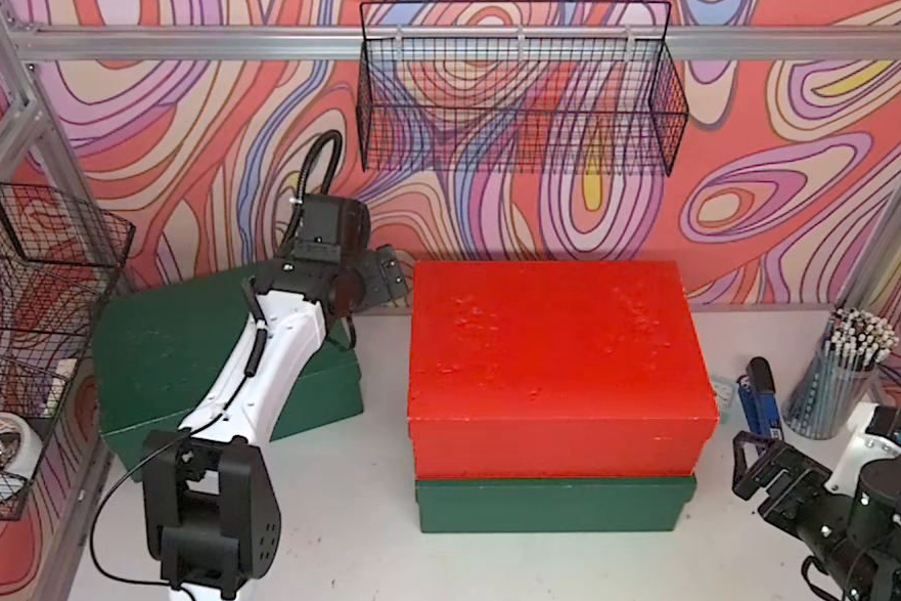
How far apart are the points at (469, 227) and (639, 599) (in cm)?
59.0
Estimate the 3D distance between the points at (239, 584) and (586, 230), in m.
0.777
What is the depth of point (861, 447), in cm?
66.9
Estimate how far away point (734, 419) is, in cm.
109.3
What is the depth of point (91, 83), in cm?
96.1
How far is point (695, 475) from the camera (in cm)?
88.9
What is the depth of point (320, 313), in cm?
71.8
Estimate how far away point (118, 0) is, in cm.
88.8
